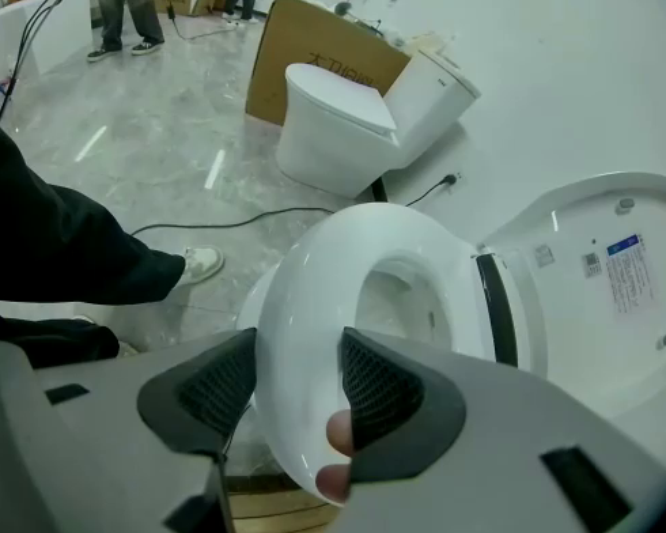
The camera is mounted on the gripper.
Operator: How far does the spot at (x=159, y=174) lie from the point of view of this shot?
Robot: 22.5 inches.
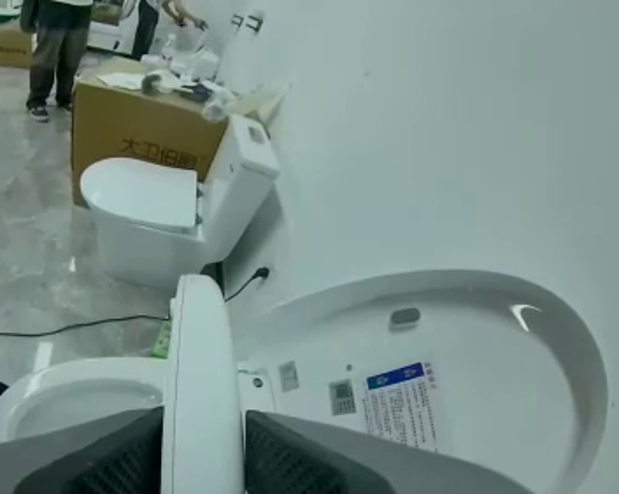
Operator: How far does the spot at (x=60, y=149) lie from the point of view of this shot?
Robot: 46.4 inches.
